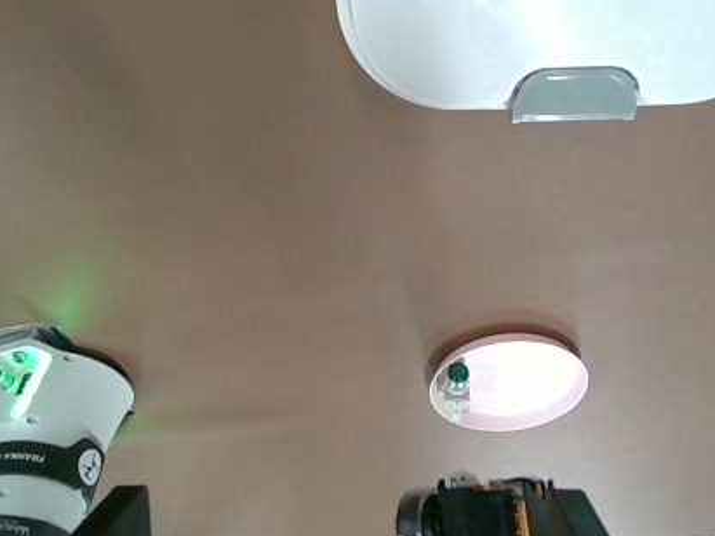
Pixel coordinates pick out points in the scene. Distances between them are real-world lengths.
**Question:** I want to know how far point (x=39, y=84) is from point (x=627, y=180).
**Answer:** About 482 mm

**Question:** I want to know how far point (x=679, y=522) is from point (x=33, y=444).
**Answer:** About 979 mm

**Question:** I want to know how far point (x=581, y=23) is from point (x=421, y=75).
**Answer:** About 79 mm

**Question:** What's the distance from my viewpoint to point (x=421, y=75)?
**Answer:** About 335 mm

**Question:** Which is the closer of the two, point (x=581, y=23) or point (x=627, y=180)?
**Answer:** Point (x=581, y=23)

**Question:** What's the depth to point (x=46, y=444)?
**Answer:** About 682 mm

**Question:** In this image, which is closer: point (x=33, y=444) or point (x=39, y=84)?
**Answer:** Point (x=39, y=84)

